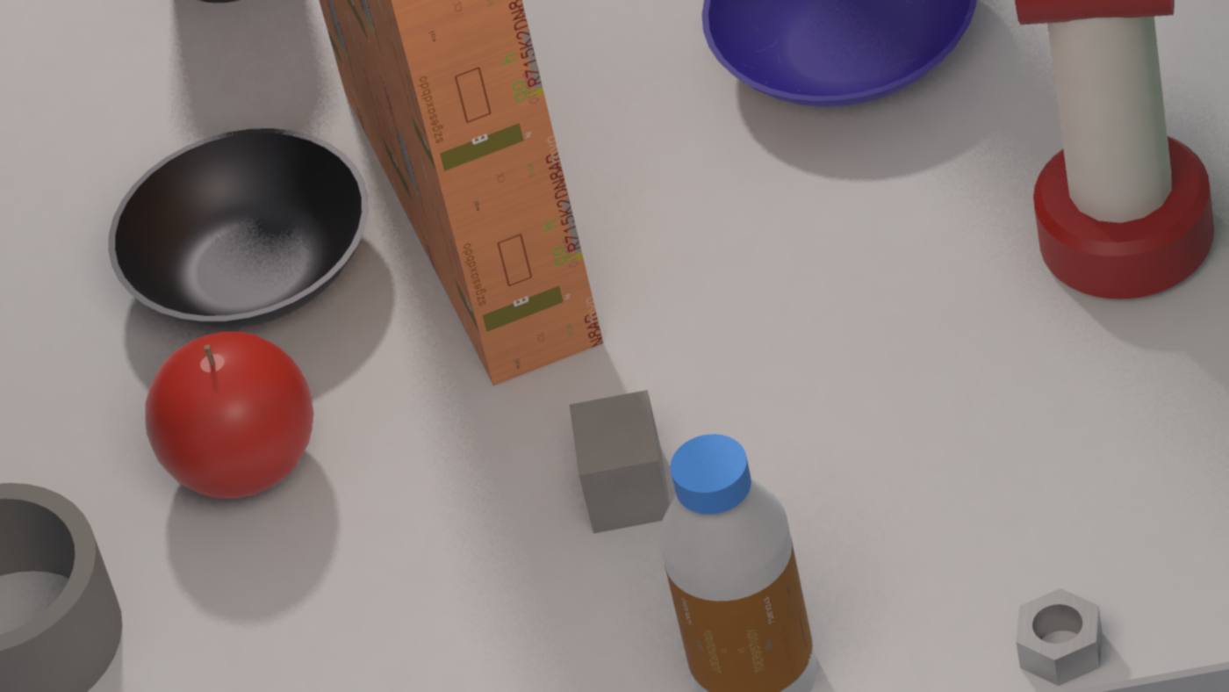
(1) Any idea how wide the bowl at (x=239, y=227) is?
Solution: 0.1 m
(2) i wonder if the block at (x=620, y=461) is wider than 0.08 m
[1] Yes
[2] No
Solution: [2] No
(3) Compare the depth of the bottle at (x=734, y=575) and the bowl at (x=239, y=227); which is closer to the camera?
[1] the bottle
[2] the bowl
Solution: [1] the bottle
